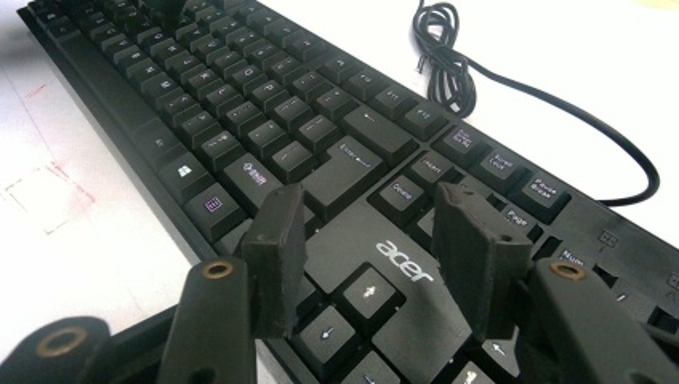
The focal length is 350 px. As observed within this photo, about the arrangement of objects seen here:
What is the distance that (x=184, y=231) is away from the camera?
0.136 m

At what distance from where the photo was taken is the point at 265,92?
17.5cm

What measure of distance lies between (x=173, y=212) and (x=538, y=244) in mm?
142

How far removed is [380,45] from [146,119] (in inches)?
6.12

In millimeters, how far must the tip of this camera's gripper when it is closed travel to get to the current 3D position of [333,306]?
34

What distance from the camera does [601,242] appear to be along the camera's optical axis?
0.127m

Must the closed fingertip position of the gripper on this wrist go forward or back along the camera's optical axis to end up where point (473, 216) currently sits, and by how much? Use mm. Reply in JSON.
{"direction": "back", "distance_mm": 33}

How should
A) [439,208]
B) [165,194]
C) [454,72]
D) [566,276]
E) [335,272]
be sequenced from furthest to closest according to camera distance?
1. [454,72]
2. [165,194]
3. [335,272]
4. [439,208]
5. [566,276]

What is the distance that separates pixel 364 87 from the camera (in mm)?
174

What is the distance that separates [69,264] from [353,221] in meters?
0.120

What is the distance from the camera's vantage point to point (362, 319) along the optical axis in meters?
0.112

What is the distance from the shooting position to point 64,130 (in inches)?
7.59

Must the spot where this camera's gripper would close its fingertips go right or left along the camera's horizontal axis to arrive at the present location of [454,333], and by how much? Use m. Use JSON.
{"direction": "right", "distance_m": 0.028}

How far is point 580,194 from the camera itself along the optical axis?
0.454 ft

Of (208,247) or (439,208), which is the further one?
(208,247)

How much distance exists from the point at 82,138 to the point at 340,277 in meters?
0.166

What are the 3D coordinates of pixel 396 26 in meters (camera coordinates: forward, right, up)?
(0.254, 0.042, 0.121)

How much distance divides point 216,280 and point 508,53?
24.4 cm

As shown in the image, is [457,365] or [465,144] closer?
[457,365]

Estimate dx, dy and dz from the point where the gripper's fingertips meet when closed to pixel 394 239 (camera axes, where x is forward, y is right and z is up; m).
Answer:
(0.018, 0.012, -0.011)

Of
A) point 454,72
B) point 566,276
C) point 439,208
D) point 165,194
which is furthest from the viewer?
point 454,72

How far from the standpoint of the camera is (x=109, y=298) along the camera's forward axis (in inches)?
5.34

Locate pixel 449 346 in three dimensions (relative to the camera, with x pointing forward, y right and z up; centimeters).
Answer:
(10.9, 3.5, -4.9)

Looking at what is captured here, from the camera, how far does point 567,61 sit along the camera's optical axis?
0.753 ft

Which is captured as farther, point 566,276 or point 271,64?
point 271,64

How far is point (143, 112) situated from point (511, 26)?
253 mm

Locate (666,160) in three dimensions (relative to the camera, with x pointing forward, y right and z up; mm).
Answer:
(177, 168, 16)
